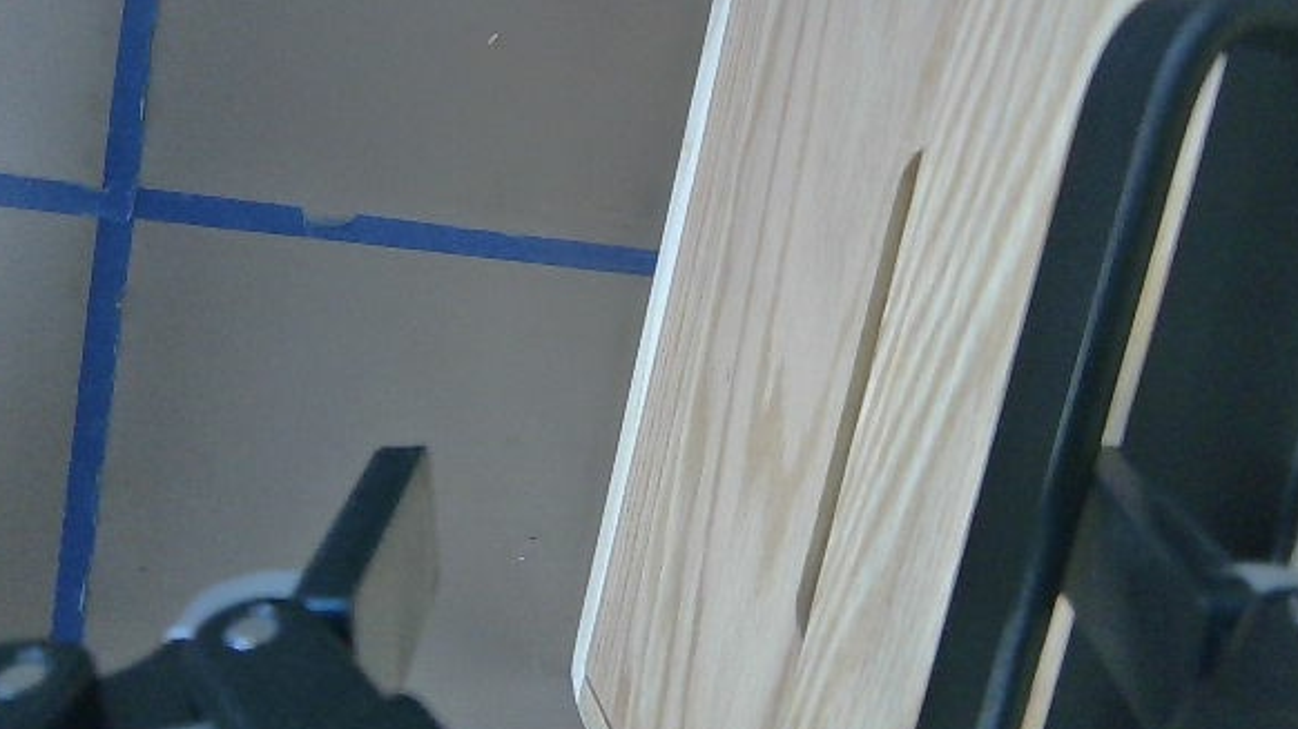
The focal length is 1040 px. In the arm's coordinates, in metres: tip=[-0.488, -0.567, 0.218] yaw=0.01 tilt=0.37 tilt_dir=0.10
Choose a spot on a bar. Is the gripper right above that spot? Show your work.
Bar: at (1100, 339)
Spot straight below the gripper: (487, 237)
Error right in the image: about 0.033 m
Error up in the image: about 0.028 m (as if seen from straight overhead; perspective puts the point's pixel below the landing spot)
Image right, in the arm's axes = (cos(yaw), sin(yaw)) = (cos(0.01), sin(0.01)) = (1.000, 0.010)
Image up, in the arm's axes = (-sin(yaw), cos(yaw)) = (-0.010, 1.000)
Move = error right * image right + error up * image up = 0.033 * (1.000, 0.010) + 0.028 * (-0.010, 1.000) = (0.033, 0.028) m
New position = tip + move = (-0.488, -0.567) + (0.033, 0.028) = (-0.455, -0.539) m
Length of the move = sqrt(0.033^2 + 0.028^2) = 0.043 m
Lined up (within 0.02 m)? 0.043 >= 0.02, so no
